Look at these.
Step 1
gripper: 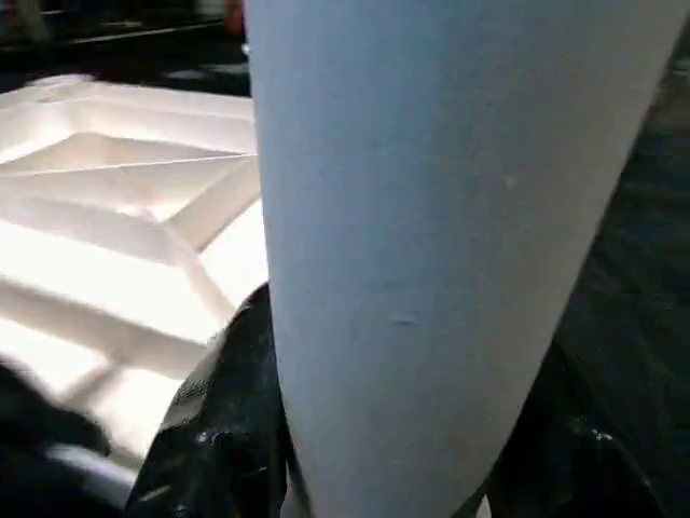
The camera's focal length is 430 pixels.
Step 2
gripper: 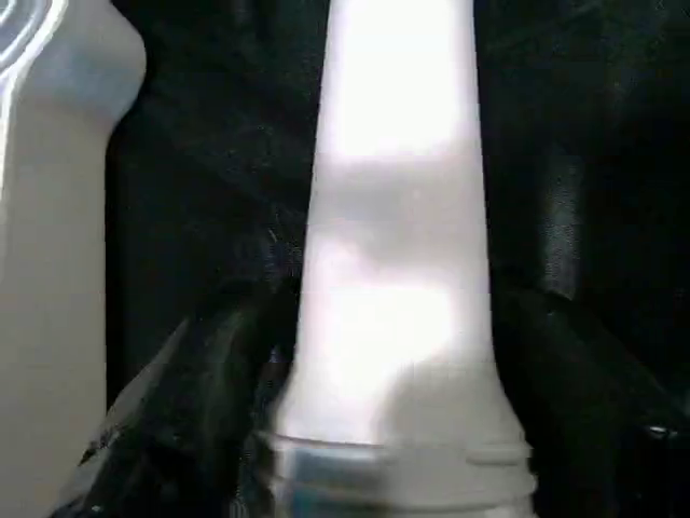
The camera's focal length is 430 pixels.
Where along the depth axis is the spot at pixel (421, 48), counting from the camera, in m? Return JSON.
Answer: {"value_m": 0.098}
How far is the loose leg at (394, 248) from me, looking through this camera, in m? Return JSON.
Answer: {"value_m": 0.082}
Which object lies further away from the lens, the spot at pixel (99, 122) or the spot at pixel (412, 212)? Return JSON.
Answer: {"value": "spot at pixel (99, 122)"}
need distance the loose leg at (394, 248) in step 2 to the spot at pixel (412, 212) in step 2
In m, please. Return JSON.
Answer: {"value_m": 0.009}
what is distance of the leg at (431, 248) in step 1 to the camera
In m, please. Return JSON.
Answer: {"value_m": 0.048}
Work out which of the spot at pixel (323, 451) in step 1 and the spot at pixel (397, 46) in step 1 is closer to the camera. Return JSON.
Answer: {"value": "spot at pixel (397, 46) in step 1"}
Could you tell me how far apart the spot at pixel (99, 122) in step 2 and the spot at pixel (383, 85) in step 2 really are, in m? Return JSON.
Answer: {"value_m": 0.117}
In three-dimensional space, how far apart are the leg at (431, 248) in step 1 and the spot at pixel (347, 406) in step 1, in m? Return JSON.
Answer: {"value_m": 0.028}
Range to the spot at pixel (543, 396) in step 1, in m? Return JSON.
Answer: {"value_m": 0.068}
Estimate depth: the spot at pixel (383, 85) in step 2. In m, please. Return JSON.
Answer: {"value_m": 0.095}
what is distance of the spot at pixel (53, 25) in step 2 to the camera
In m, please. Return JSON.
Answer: {"value_m": 0.139}
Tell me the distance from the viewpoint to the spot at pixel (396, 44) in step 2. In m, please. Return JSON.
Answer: {"value_m": 0.098}
